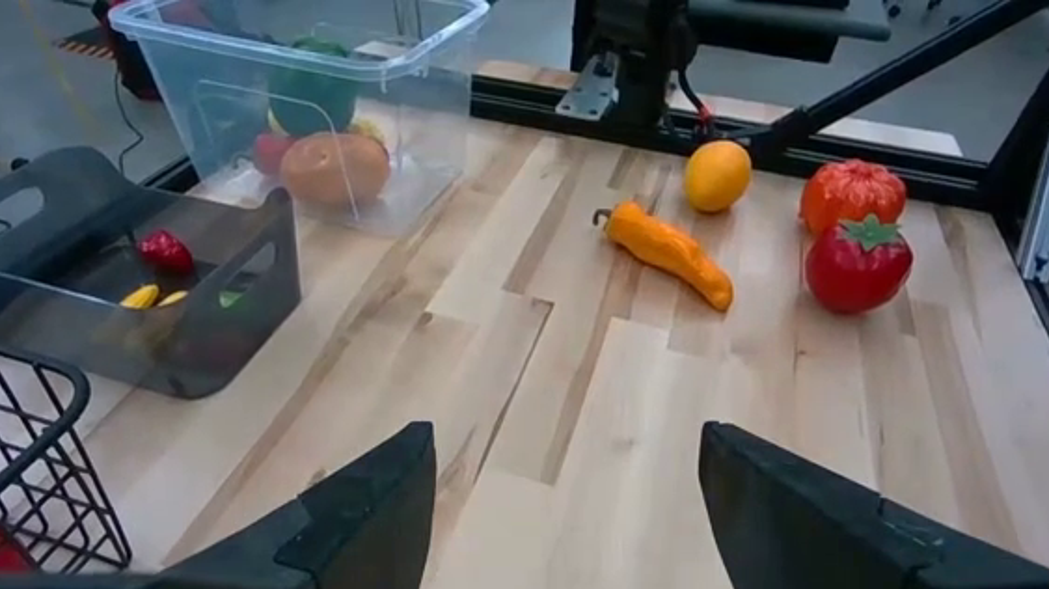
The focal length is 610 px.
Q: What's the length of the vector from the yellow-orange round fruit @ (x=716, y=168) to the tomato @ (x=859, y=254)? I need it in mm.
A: The 3D distance between the yellow-orange round fruit @ (x=716, y=168) and the tomato @ (x=859, y=254) comes to 153mm.
